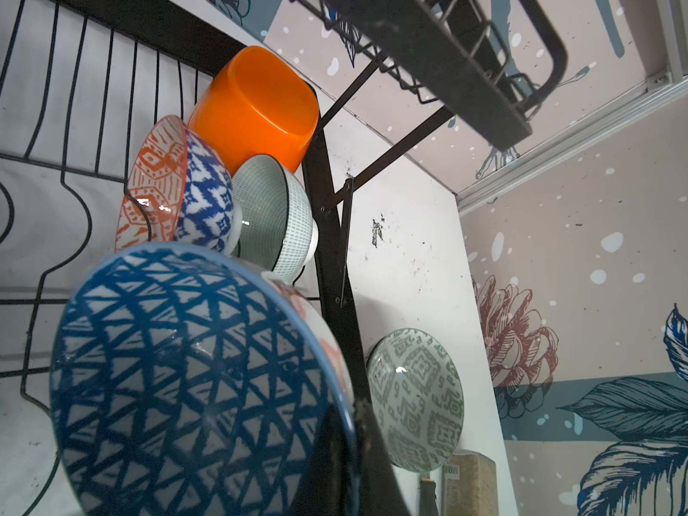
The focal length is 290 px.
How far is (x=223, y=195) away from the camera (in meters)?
0.18

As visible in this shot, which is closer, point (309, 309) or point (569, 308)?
point (309, 309)

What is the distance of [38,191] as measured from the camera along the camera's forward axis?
21.0 cm

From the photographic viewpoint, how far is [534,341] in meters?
0.56

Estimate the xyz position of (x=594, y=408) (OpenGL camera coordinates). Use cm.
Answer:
(40.2, -22.6, -46.1)

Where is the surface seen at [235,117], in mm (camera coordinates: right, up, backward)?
(-88, 108, -237)

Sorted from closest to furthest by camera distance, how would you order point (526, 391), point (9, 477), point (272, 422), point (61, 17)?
point (272, 422)
point (9, 477)
point (61, 17)
point (526, 391)

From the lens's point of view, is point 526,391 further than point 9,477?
Yes

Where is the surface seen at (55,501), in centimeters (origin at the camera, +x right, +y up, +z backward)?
(-16.6, -13.1, -17.2)

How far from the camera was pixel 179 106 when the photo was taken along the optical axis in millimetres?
293

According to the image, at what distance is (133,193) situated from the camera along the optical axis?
0.750ft

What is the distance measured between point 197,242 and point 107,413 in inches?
3.33

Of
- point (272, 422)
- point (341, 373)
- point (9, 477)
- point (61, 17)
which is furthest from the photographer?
point (61, 17)

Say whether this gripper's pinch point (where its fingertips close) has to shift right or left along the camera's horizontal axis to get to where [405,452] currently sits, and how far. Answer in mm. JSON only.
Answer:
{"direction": "right", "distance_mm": 59}

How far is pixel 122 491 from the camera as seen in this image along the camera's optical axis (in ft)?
0.38

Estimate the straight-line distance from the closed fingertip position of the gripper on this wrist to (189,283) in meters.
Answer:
0.07

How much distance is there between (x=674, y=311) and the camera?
41.7 cm

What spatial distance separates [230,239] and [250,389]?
0.331 ft

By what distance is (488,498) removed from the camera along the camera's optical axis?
0.33 metres

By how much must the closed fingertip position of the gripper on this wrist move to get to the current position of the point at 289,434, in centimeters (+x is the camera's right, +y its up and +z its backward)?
(-2.3, -1.9, -2.5)

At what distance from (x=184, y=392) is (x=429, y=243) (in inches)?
19.25

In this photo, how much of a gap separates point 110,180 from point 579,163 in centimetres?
75.9

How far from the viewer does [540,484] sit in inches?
19.29

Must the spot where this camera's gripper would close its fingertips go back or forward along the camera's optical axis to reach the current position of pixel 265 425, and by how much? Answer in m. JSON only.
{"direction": "forward", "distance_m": 0.029}

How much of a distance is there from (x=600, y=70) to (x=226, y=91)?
0.63 meters

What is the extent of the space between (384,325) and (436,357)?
0.09 meters
